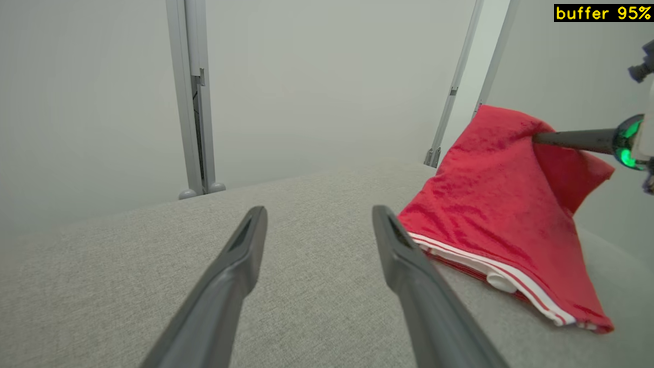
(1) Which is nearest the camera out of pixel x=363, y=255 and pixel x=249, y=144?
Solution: Pixel x=363, y=255
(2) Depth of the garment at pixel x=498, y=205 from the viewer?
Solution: 28.6 cm
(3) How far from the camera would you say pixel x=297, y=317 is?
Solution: 19.7 cm
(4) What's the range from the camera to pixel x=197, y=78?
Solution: 54.2 cm
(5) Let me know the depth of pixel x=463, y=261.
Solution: 26.2 cm
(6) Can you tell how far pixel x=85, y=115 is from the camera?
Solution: 44.0 cm
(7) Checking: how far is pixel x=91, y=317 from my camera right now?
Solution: 17.5 cm
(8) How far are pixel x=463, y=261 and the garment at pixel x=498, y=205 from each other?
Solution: 7.7 cm
